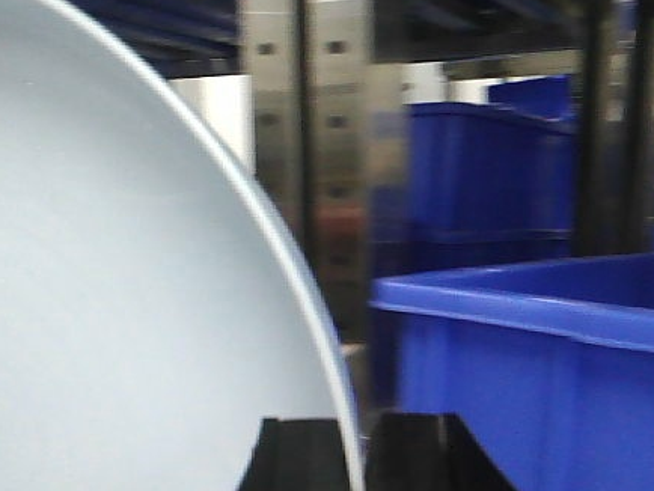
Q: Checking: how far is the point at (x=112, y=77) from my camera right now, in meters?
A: 0.123 meters
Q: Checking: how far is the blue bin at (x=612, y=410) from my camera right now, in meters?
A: 0.346 meters
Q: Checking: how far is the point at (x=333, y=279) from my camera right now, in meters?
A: 0.535 meters
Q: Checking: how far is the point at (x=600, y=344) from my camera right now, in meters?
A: 0.340 meters
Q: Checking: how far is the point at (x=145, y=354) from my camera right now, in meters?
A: 0.144 meters
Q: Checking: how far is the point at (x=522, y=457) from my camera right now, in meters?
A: 0.383 meters
